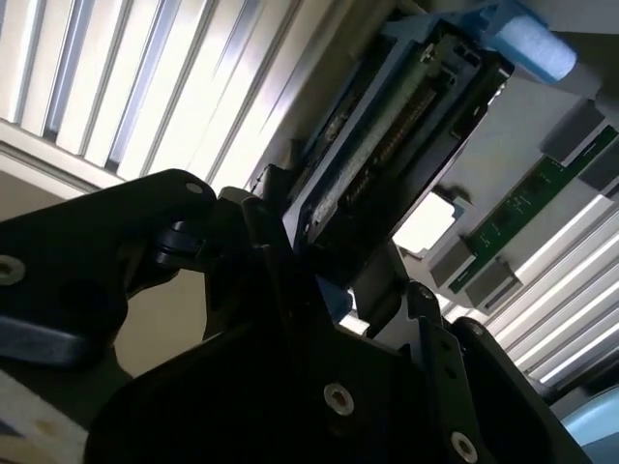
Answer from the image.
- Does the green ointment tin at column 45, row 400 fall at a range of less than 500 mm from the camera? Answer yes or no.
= Not in the image.
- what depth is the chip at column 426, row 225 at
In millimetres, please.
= 258
